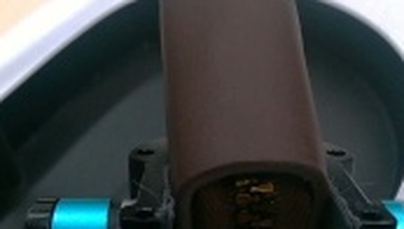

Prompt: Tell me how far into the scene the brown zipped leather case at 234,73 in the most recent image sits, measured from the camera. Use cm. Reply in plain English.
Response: The distance from the camera to the brown zipped leather case at 234,73 in the most recent image is 9.1 cm.

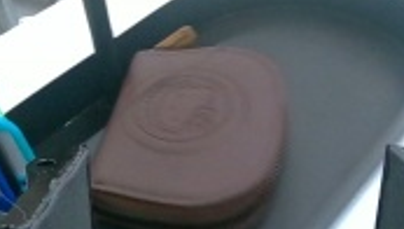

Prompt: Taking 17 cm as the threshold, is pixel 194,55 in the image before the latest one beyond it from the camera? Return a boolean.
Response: false

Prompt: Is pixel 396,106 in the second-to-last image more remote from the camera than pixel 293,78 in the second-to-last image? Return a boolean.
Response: true

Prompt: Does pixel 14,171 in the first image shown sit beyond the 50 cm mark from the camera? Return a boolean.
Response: false

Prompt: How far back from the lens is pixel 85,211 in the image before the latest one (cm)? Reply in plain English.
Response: Looking through the camera, pixel 85,211 in the image before the latest one is about 8.7 cm away.

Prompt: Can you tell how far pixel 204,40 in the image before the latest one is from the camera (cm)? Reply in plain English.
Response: The estimated depth of pixel 204,40 in the image before the latest one from the camera is 9.6 cm.

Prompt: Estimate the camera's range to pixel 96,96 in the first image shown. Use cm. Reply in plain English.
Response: The camera sees pixel 96,96 in the first image shown at a depth of 25.0 cm.

